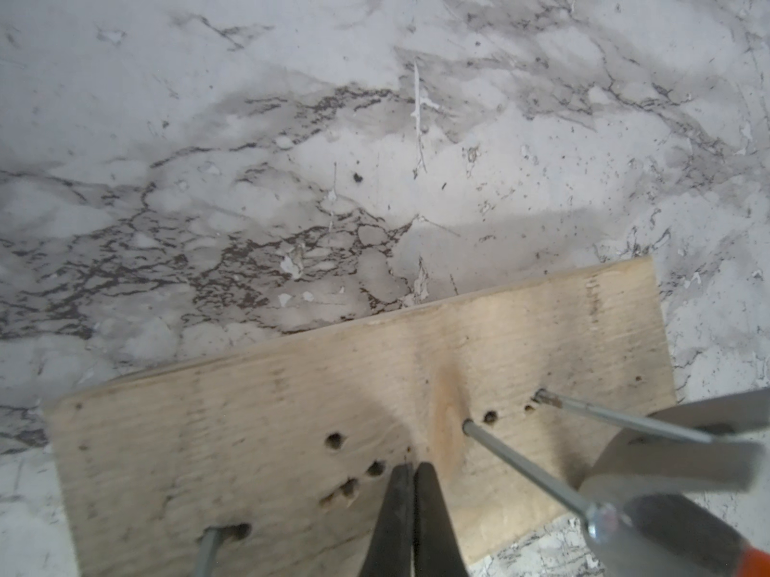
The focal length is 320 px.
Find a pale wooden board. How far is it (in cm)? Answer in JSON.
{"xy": [186, 447], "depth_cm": 7.9}
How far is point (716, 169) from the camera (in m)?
0.211
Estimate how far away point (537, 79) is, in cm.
16.6
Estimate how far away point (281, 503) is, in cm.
8.5
